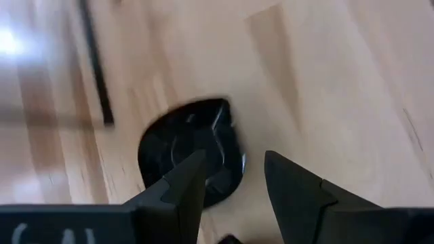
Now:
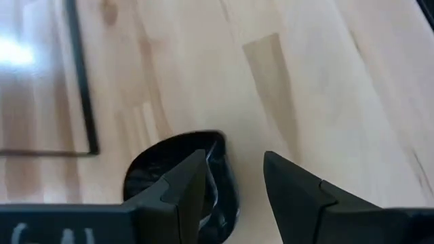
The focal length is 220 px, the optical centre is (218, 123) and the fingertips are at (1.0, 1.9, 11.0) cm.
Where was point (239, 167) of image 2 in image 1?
[243, 128]
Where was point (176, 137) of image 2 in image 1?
[185, 106]
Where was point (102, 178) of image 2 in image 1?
[117, 148]
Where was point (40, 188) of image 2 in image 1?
[62, 158]
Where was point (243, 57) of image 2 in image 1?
[245, 30]
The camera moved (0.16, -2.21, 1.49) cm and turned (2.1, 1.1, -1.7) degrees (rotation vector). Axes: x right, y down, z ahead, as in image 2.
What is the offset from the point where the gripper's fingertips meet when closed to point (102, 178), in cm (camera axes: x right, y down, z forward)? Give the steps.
Same point in image 1: (117, 148)
Lens distortion: small
Without the rotation = (117, 148) rotated by (-2.1, -1.1, 1.7) degrees = (111, 153)
Shift in y = 153 - 178 = -25 px
Pixels from centre = 153 - 123 = 30 px
Depth = (focal length × move down - pixels from centre × move ahead) / shift = (220 × (-2.21) - 30 × 1.49) / (-25) = (-486.2 - 44.7) / (-25) = -530.9 / (-25) = 21.2 cm
Right of the camera = (x - centre x) × depth / focal length = (102 - 218) × 21.2 / 220 = -11.2 cm
Down from the camera = (y - centre y) × depth / focal length = (178 - 123) × 21.2 / 220 = 5.3 cm
From the fingertips = (right, down, depth) - fingertips = (-11.2, 5.3, 21.2) - (1.0, 1.9, 11.0) = (-12.2, 3.4, 10.2) cm
Would the fingertips close on that exact spot? no
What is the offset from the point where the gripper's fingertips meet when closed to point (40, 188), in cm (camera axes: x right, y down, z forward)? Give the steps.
Same point in image 1: (62, 158)
Lens distortion: small
Without the rotation = (62, 158) rotated by (-2.1, -1.1, 1.7) degrees = (53, 162)
Shift in y = 162 - 188 = -26 px
Pixels from centre = 162 - 123 = 39 px
Depth = (focal length × move down - pixels from centre × move ahead) / shift = (220 × (-2.21) - 39 × 1.49) / (-26) = (-486.2 - 58.11) / (-26) = -544.31 / (-26) = 20.9 cm
Right of the camera ≈ -17.2 cm
Down from the camera ≈ 6.2 cm
From the fingertips = (right, down, depth) - fingertips = (-17.2, 6.2, 20.9) - (1.0, 1.9, 11.0) = (-18.2, 4.3, 9.9) cm
Would the fingertips close on that exact spot? no
